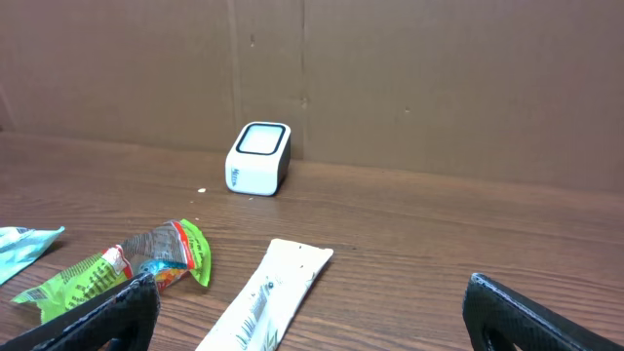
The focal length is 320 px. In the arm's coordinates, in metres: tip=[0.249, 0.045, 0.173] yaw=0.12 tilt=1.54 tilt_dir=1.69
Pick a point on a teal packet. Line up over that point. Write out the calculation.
Teal packet: at (24, 243)
Going straight down, the gripper lands: below the image
Gap right in the image ≈ -0.334 m
Gap up in the image ≈ 0.223 m
Image right, in the arm's axes = (cos(yaw), sin(yaw)) = (cos(0.12), sin(0.12)) = (0.993, 0.120)
Image up, in the arm's axes = (-sin(yaw), cos(yaw)) = (-0.120, 0.993)
Move = gap right · image right + gap up · image up = -0.334 · (0.993, 0.120) + 0.223 · (-0.120, 0.993) = (-0.358, 0.181) m
Goal = tip + move = (0.249, 0.045) + (-0.358, 0.181) = (-0.109, 0.226) m
Distance to move = √((-0.358)² + 0.181²) = 0.401 m
Lined up already (within 0.02 m)? 0.401 ≥ 0.02, so no
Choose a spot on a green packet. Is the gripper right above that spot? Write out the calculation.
Green packet: at (168, 252)
Going straight down, the gripper lands: below the image
Gap right in the image ≈ -0.148 m
Gap up in the image ≈ 0.191 m
Image right, in the arm's axes = (cos(yaw), sin(yaw)) = (cos(0.12), sin(0.12)) = (0.993, 0.120)
Image up, in the arm's axes = (-sin(yaw), cos(yaw)) = (-0.120, 0.993)
Move = gap right · image right + gap up · image up = -0.148 · (0.993, 0.120) + 0.191 · (-0.120, 0.993) = (-0.170, 0.172) m
Goal = tip + move = (0.249, 0.045) + (-0.170, 0.172) = (0.079, 0.217) m
Distance to move = √((-0.170)² + 0.172²) = 0.242 m
Lined up (within 0.02 m)? 0.242 ≥ 0.02, so no
